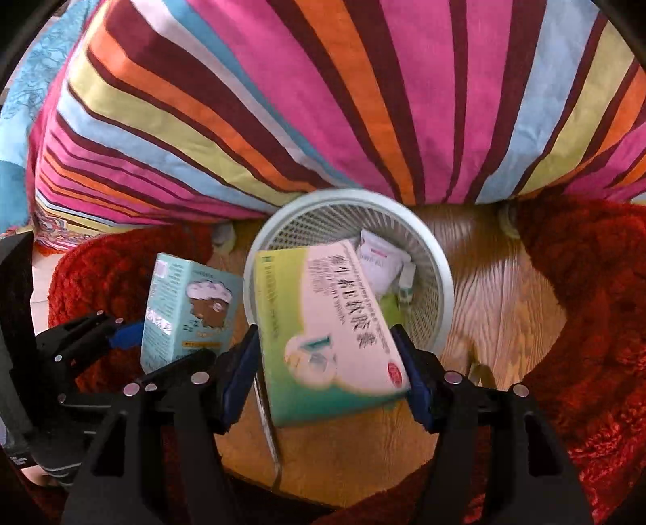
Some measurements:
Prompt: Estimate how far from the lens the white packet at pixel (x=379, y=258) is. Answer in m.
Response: About 0.366 metres.

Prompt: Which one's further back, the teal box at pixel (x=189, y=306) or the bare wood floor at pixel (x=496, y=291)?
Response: The bare wood floor.

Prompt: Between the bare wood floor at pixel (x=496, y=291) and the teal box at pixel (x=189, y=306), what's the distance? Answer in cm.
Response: About 49.6 centimetres.

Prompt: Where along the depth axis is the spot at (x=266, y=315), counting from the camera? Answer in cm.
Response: About 10.1 centimetres.

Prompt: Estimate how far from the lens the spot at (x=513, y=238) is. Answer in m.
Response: About 0.381 metres.

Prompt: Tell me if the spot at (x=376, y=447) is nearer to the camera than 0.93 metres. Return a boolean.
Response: True

